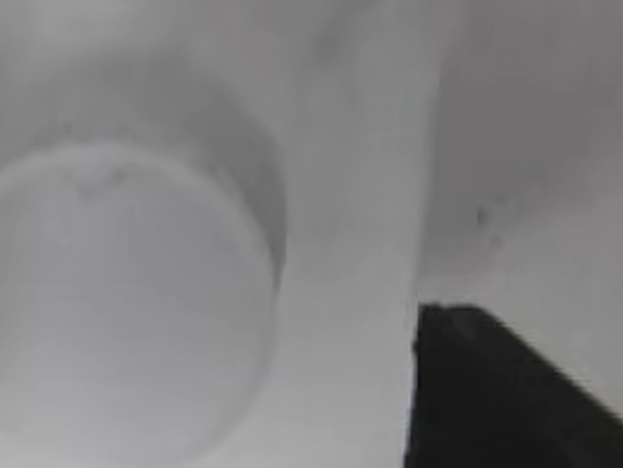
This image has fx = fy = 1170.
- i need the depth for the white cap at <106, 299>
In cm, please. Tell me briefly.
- Maybe 13.9 cm.
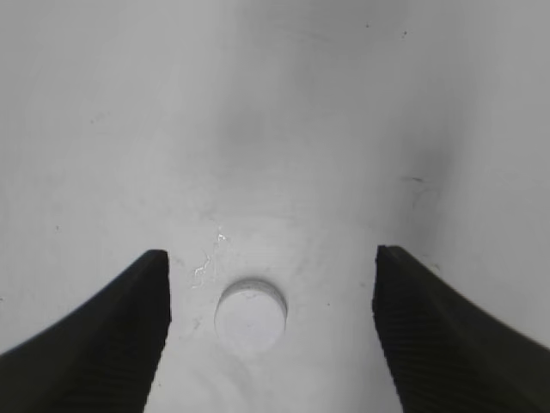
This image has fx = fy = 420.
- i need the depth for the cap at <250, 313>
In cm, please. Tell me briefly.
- Maybe 23.4 cm.
